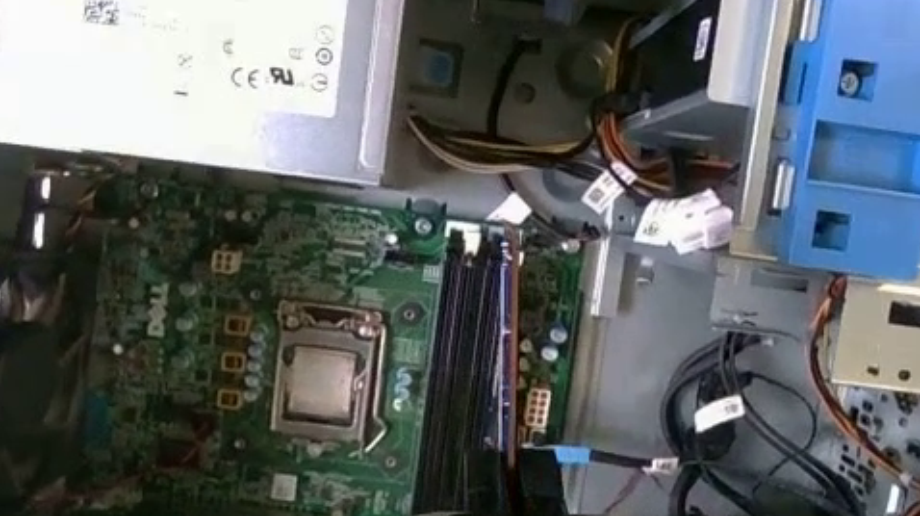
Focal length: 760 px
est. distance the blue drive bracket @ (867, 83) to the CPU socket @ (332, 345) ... 25.0 cm
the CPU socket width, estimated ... 4.8 cm
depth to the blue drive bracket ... 21.8 cm
